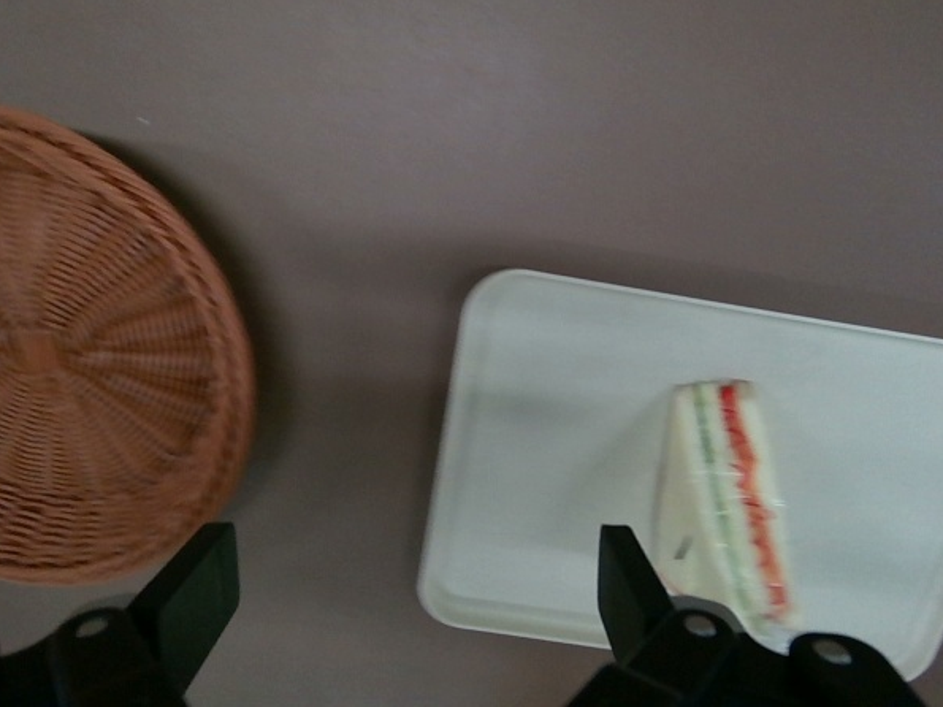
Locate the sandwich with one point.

(729, 493)

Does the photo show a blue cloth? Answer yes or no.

no

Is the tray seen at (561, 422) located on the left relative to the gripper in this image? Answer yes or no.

no

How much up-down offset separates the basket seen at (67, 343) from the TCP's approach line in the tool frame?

up: 1.0 cm

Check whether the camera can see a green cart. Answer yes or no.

no

